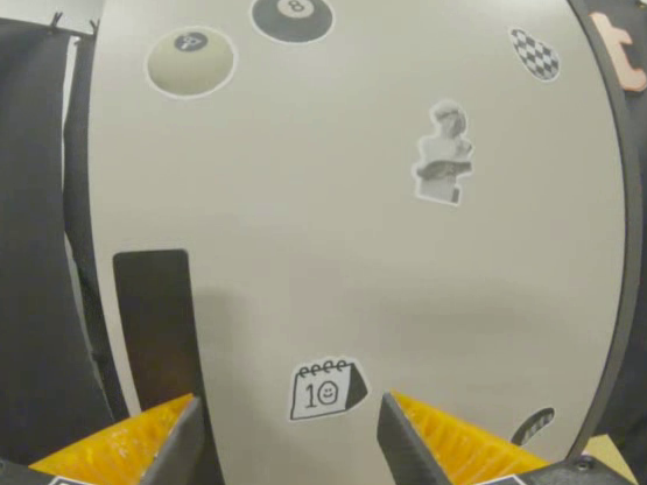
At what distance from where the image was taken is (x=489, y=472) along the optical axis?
0.273 feet

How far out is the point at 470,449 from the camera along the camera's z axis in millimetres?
98

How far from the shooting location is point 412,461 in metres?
0.105

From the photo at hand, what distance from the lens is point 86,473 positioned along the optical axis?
0.234 feet

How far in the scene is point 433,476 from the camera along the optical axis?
86 millimetres

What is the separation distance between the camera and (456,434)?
109mm
